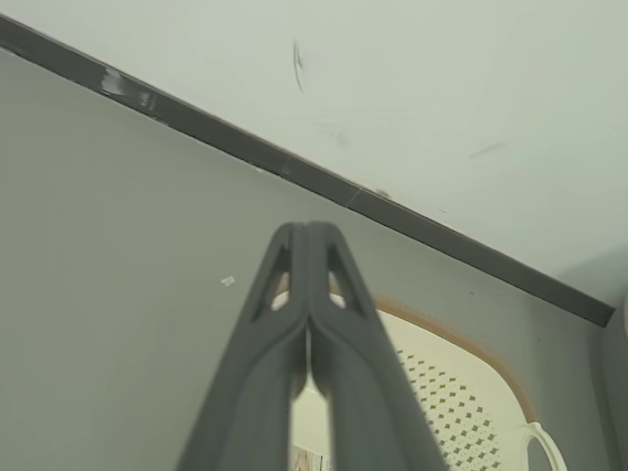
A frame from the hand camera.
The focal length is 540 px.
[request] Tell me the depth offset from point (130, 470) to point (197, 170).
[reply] 8.0 in.
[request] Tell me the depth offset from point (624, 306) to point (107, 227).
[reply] -6.3 in.
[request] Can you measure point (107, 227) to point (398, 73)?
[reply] 14.7 in.
